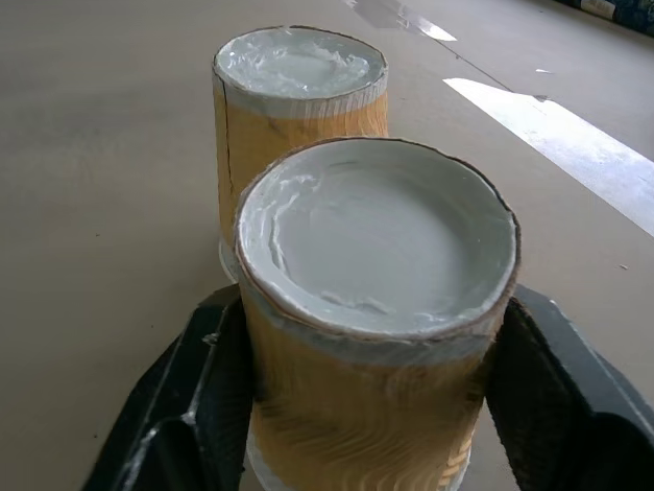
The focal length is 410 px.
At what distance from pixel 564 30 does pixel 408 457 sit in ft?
1.45

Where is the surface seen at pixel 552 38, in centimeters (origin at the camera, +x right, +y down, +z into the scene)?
(20.3, -18.7, 36.9)

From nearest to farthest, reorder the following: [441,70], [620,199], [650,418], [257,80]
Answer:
[650,418], [257,80], [620,199], [441,70]

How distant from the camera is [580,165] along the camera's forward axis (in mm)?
233

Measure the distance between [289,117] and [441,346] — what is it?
0.08 m

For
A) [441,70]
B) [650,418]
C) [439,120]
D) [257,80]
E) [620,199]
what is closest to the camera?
[650,418]

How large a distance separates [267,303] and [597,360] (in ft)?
0.17

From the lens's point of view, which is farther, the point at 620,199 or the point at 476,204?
the point at 620,199

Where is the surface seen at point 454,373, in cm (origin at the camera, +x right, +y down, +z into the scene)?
(2.0, 2.0, 6.6)

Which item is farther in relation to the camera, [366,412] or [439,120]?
[439,120]

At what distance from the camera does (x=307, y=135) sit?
0.12m

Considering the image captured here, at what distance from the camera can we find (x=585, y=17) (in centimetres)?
40.9

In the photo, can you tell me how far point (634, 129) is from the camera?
0.26 meters

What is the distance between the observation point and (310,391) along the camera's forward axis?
68mm

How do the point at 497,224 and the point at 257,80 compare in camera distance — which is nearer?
the point at 497,224

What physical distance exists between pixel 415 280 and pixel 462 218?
0.71 inches

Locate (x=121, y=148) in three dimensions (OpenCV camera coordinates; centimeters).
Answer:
(-11.6, -5.5, 23.1)

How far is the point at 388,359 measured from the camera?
6.0cm

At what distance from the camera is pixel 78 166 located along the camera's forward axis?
8.66 inches

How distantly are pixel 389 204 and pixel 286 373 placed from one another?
38 millimetres

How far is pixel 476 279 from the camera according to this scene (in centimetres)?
6.8

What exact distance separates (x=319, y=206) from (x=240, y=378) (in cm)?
3.6

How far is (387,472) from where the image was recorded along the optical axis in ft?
0.25
